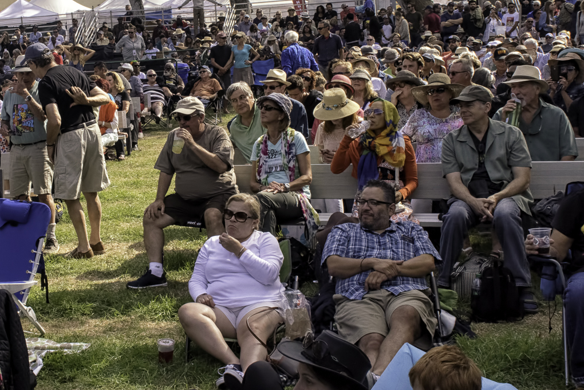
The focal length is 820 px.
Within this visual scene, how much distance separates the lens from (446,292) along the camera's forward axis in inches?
225

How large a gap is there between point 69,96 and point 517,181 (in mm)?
3568

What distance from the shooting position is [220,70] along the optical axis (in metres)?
15.4

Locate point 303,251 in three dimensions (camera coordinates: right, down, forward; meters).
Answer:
(0.07, 0.40, 6.11)

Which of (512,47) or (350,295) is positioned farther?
(512,47)

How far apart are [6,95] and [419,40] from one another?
41.9ft

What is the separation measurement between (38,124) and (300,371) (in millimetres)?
4801

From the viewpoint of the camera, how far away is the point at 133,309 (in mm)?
5814

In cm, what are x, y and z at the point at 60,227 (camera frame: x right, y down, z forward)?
(-237, 34, 823)

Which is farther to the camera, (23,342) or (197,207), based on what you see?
(197,207)

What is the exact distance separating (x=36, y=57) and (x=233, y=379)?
3.79 meters

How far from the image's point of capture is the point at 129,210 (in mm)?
8726

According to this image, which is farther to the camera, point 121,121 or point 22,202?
point 121,121

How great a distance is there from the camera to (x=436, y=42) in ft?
46.9

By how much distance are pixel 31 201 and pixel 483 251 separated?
3551 mm

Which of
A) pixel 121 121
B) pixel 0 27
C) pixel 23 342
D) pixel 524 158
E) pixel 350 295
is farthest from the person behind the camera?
pixel 0 27

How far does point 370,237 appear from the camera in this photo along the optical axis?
15.9 feet

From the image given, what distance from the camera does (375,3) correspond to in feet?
93.1

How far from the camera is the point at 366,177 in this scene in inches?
251

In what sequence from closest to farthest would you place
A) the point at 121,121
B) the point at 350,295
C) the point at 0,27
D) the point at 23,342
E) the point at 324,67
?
the point at 23,342
the point at 350,295
the point at 121,121
the point at 324,67
the point at 0,27

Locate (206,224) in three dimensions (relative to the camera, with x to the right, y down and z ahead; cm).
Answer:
(-64, 22, 609)

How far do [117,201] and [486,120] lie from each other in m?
4.60

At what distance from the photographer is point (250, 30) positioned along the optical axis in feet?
73.9
